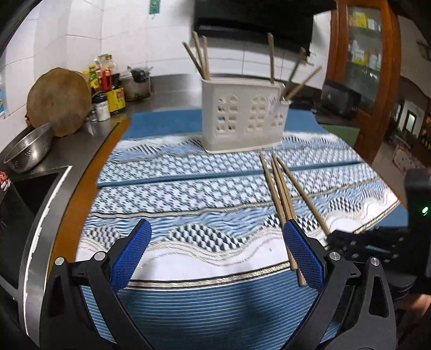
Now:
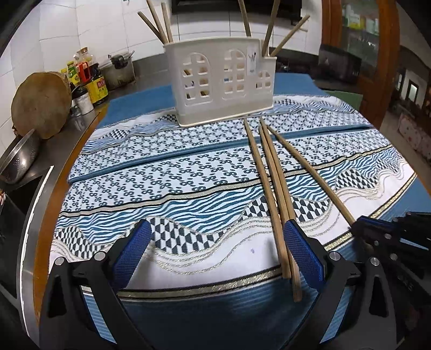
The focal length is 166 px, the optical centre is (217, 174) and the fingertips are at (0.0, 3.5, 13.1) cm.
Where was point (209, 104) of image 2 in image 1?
[233, 137]
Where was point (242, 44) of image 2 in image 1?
[266, 90]
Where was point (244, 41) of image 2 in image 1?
[268, 89]
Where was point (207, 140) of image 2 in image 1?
[231, 167]
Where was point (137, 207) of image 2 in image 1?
[178, 216]
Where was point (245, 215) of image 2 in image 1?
[264, 226]
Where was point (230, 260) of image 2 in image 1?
[255, 256]
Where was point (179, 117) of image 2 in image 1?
[206, 144]
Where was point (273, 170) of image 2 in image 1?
[283, 195]
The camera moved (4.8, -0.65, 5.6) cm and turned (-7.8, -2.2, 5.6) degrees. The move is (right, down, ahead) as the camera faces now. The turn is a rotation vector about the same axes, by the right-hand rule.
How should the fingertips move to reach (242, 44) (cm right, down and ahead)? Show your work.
Match in image 1: (266, 90)
Lens distortion: too large to triangulate
Depth by eye ≈ 19.1 cm
Right of the camera ≈ 3.7 cm
Down from the camera ≈ -19.5 cm
From the fingertips = (right, down, depth) - fingertips = (3.7, -19.5, 19.1) - (0.0, 3.5, 13.1) = (3.7, -23.0, 6.0) cm
Between the fingers? no
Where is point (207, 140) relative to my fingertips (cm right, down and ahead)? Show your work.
Match in image 1: (231, 167)
Lens distortion: small
With the camera's turn undone = (231, 167) rotated by (7.8, 2.2, -5.6) degrees = (236, 142)
Shift in x = 236 - 207 = 29 px
Pixels from centre = 236 - 217 = 19 px
Depth = (focal length × move right - pixels from centre × move ahead) / shift = (166 × 4.8 - 19 × 5.6) / 29 = (796.8 - 106.4) / 29 = 690.4 / 29 = 23.8 cm
Right of the camera = (x - centre x) × depth / focal length = (207 - 217) × 23.8 / 166 = -1.4 cm
Down from the camera = (y - centre y) × depth / focal length = (140 - 174) × 23.8 / 166 = -4.9 cm
From the fingertips = (right, down, depth) - fingertips = (-1.4, -4.9, 23.8) - (0.0, 3.5, 13.1) = (-1.4, -8.4, 10.7) cm
Between the fingers? no
